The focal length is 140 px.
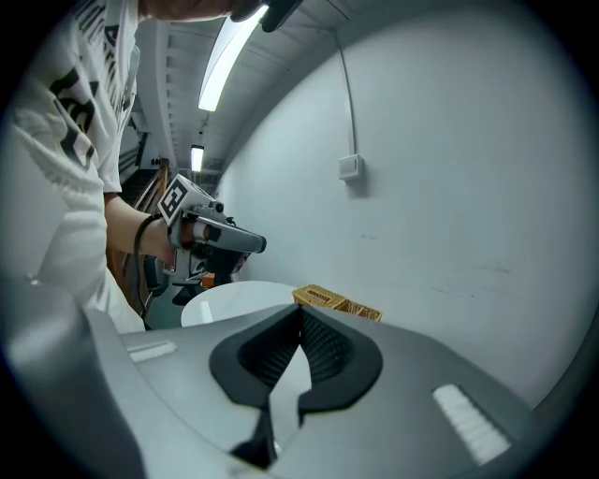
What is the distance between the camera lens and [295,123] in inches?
32.60

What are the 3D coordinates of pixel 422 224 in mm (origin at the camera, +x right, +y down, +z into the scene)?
(385, -38, 367)

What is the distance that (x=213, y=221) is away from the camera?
0.185 metres

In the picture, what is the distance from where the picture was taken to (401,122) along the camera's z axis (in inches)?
14.29

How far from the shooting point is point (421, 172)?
0.351 metres

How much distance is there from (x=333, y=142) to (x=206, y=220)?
67.7 cm

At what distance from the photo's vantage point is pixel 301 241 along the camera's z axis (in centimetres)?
82.0

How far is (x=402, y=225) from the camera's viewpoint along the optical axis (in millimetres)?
416

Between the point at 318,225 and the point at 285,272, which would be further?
the point at 285,272

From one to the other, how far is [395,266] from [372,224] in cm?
17.6

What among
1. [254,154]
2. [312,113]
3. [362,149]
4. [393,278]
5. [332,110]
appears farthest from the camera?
[254,154]

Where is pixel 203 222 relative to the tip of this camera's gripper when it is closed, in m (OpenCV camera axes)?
(-0.130, -0.073, 0.069)

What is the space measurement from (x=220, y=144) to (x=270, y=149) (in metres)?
2.174

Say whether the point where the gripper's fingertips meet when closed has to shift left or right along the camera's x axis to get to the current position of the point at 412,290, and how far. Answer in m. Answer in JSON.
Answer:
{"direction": "right", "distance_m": 0.382}

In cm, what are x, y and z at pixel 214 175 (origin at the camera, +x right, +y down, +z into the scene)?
(-262.9, -185.3, 374.0)

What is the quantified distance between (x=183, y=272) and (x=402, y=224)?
58.8 cm

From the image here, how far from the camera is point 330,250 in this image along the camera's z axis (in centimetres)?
65.8

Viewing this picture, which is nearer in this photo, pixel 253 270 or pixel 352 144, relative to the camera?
pixel 352 144

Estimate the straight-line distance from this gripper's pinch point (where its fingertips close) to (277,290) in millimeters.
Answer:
723

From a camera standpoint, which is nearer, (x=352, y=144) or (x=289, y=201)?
(x=352, y=144)

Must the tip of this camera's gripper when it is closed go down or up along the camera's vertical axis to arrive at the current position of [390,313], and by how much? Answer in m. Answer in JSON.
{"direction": "down", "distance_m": 0.239}

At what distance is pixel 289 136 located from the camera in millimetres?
881

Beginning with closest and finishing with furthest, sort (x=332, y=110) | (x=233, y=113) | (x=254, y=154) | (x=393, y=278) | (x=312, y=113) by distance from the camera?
(x=393, y=278)
(x=332, y=110)
(x=312, y=113)
(x=254, y=154)
(x=233, y=113)

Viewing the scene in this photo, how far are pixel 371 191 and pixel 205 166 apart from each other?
13.511ft

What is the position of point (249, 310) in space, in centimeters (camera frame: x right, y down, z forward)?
(-22.9, 33.0, 56.7)

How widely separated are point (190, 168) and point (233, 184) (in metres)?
2.341

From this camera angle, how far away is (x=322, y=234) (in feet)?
2.288
